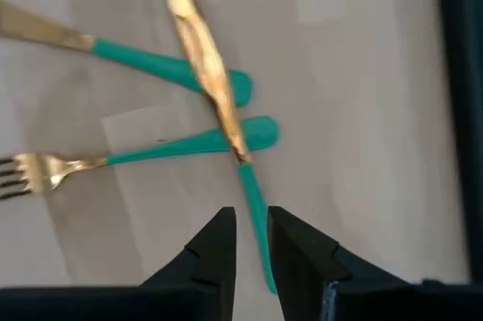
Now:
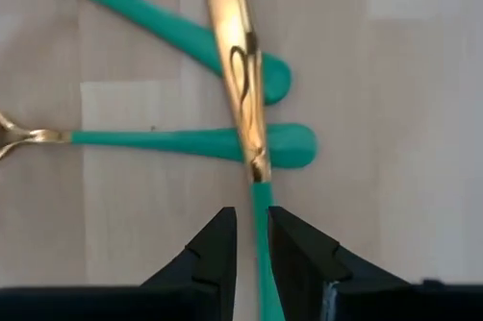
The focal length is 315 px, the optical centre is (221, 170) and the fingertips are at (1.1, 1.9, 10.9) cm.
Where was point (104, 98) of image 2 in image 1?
[121, 126]
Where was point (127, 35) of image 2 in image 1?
[126, 76]
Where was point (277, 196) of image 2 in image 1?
[258, 171]
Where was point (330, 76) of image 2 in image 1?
[281, 75]
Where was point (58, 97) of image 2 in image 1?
[87, 132]
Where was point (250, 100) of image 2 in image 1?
[226, 106]
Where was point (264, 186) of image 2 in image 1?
[247, 167]
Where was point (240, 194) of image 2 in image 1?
[231, 175]
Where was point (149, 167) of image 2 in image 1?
[164, 170]
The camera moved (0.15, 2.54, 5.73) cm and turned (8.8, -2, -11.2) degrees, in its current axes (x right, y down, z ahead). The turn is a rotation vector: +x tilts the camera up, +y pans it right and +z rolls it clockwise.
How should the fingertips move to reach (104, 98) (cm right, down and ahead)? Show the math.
In image 1: (121, 126)
Lens distortion: small
Corrected for the turn = (121, 126) rotated by (-8.8, 2, 11.2) degrees = (140, 158)
Shift in y = 158 - 98 = 60 px
Pixels from centre = 158 - 170 = -12 px
Depth = (focal length * move down - pixels from centre * move ahead) / shift = (315 * 2.54 - (-12) * 5.73) / 60 = (800.1 - (-68.76)) / 60 = 868.86 / 60 = 14.5 cm
Right of the camera = (x - centre x) * depth / focal length = (104 - 221) * 14.5 / 315 = -5.4 cm
Down from the camera = (y - centre y) * depth / focal length = (98 - 170) * 14.5 / 315 = -3.3 cm
From the fingertips = (right, down, depth) - fingertips = (-5.4, -3.3, 14.5) - (1.1, 1.9, 10.9) = (-6.5, -5.2, 3.6) cm
Would closing now pinch that exact spot? no
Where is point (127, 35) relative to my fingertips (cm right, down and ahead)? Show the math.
In image 1: (126, 76)
Lens distortion: small
Corrected for the turn = (126, 76) rotated by (-8.8, 2, 11.2) degrees = (156, 112)
Shift in y = 112 - 35 = 77 px
Pixels from centre = 112 - 170 = -58 px
Depth = (focal length * move down - pixels from centre * move ahead) / shift = (315 * 2.54 - (-58) * 5.73) / 77 = (800.1 - (-332.34)) / 77 = 1132.44 / 77 = 14.7 cm
Right of the camera = (x - centre x) * depth / focal length = (127 - 221) * 14.7 / 315 = -4.4 cm
Down from the camera = (y - centre y) * depth / focal length = (35 - 170) * 14.7 / 315 = -6.3 cm
From the fingertips = (right, down, depth) - fingertips = (-4.4, -6.3, 14.7) - (1.1, 1.9, 10.9) = (-5.5, -8.2, 3.8) cm
Would closing now pinch that exact spot? no
